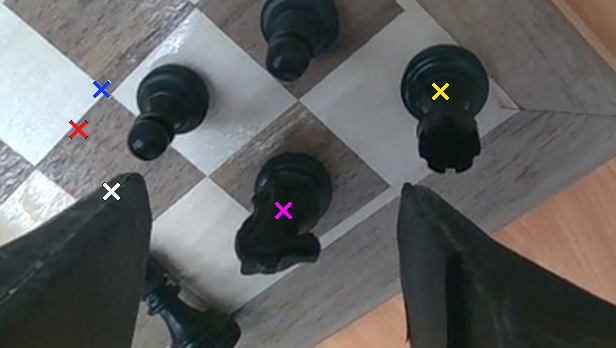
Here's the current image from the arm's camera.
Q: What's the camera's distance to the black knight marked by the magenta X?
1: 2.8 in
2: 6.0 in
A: 2
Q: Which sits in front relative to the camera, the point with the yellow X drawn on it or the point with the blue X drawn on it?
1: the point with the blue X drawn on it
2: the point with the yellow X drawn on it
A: 2
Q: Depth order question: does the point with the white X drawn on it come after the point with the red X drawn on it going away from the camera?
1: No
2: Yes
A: 1
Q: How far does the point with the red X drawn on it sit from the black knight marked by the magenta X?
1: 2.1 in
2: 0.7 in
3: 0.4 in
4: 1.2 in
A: 1
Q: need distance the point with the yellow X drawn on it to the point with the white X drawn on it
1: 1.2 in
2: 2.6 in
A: 2
